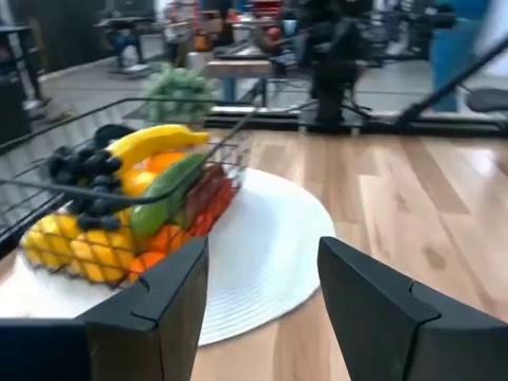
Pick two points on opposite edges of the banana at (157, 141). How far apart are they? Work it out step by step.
Real size ≈ 3.8 cm
Edges: (152, 127), (161, 151)
Apparent size = sqrt((161 - 152)^2 + (151 - 127)^2) = 26 px
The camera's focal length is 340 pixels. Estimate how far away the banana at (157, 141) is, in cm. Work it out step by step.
Distance from the camera = focal length * real size / apparent size = 340 * 3.8 / 26 = 49.7 cm
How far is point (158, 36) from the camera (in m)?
4.85
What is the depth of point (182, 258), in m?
0.09
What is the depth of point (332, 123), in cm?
72.3
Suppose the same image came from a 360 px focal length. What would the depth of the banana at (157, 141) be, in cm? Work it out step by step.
Distance from the camera = focal length * real size / apparent size = 360 * 3.8 / 26 = 52.6 cm
